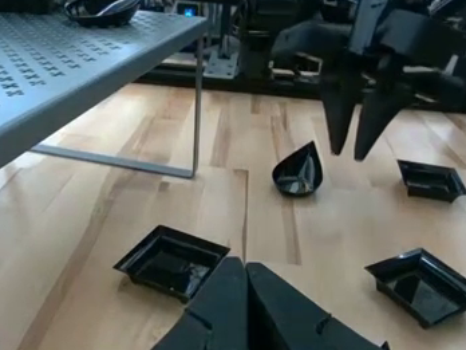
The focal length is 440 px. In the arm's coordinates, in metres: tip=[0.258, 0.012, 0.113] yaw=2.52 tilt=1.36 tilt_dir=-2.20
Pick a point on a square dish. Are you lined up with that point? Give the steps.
Square dish: pixel (170, 259)
Spot straight below the gripper: below the picture
Offset right in the picture ≈ -0.033 m
Offset up in the picture ≈ 0.173 m
Picture right, in the arm's axes = (cos(yaw), sin(yaw)) = (cos(2.52), sin(2.52)) = (-0.813, 0.582)
Picture up, in the arm's axes = (-sin(yaw), cos(yaw)) = (-0.582, -0.813)
Move = offset right · picture right + offset up · picture up = -0.033 · (-0.813, 0.582) + 0.173 · (-0.582, -0.813) = (-0.074, -0.160) m
Goal = tip + move = (0.258, 0.012) + (-0.074, -0.160) = (0.184, -0.148) m
Distance to move = √((-0.074)² + (-0.160)²) = 0.176 m
Lined up (within 0.02 m)? 0.176 ≥ 0.02, so no
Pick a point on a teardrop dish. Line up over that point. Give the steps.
Teardrop dish: pixel (297, 170)
Spot straight below the gripper: below the picture
Offset right in the picture ≈ 0.089 m
Offset up in the picture ≈ 0.327 m
Picture right, in the arm's axes = (cos(yaw), sin(yaw)) = (cos(2.52), sin(2.52)) = (-0.813, 0.582)
Picture up, in the arm's axes = (-sin(yaw), cos(yaw)) = (-0.582, -0.813)
Move = offset right · picture right + offset up · picture up = 0.089 · (-0.813, 0.582) + 0.327 · (-0.582, -0.813) = (-0.263, -0.214) m
Goal = tip + move = (0.258, 0.012) + (-0.263, -0.214) = (-0.005, -0.202) m
Distance to move = √((-0.263)² + (-0.214)²) = 0.339 m
Lined up already (within 0.02 m)? 0.339 ≥ 0.02, so no
